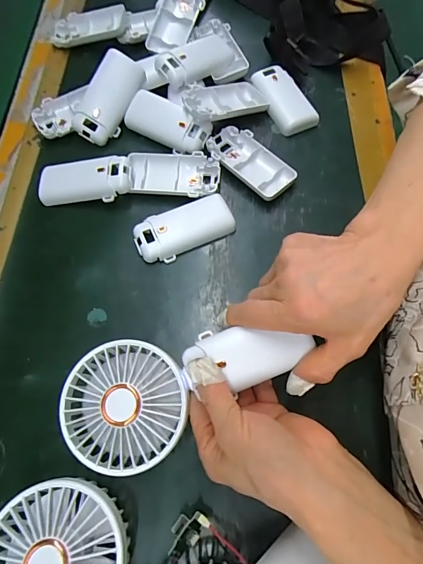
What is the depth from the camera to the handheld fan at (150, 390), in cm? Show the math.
Edges: (96, 472), (293, 333)
Real size across the line of sight: about 17.3 cm
Size in pixels = sqrt((293 - 96)^2 + (472 - 333)^2) = 241 px
Focal length: about 360 px
Depth = focal length * real size / size in pixels = 360 * 17.3 / 241 = 25.8 cm
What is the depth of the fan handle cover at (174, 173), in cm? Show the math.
Edges: (130, 175), (220, 175)
Real size across the line of sight: about 9.1 cm
Size in pixels = 220 - 130 = 90 px
Depth = focal length * real size / size in pixels = 360 * 9.1 / 90 = 36.4 cm
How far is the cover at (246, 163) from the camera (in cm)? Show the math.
Edges: (219, 132), (284, 191)
Real size across the line of sight: about 9.0 cm
Size in pixels = sqrt((284 - 219)^2 + (191 - 132)^2) = 88 px
Depth = focal length * real size / size in pixels = 360 * 9.0 / 88 = 36.8 cm
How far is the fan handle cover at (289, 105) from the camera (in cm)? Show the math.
Edges: (262, 69), (304, 130)
Real size across the line of sight: about 8.2 cm
Size in pixels = sqrt((304 - 262)^2 + (130 - 69)^2) = 74 px
Depth = focal length * real size / size in pixels = 360 * 8.2 / 74 = 39.9 cm
